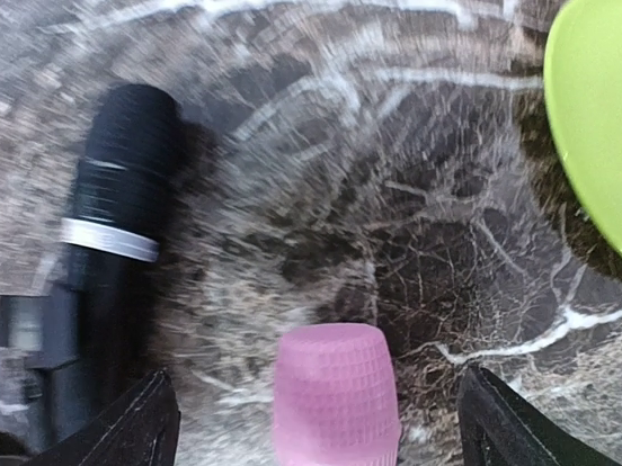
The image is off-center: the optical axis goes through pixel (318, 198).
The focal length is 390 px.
**How is the pink microphone positioned relative to the gripper's fingertips? Answer with x, y, z in mm, where the camera axes are x right, y down, z forward.**
(6, 18, 15)

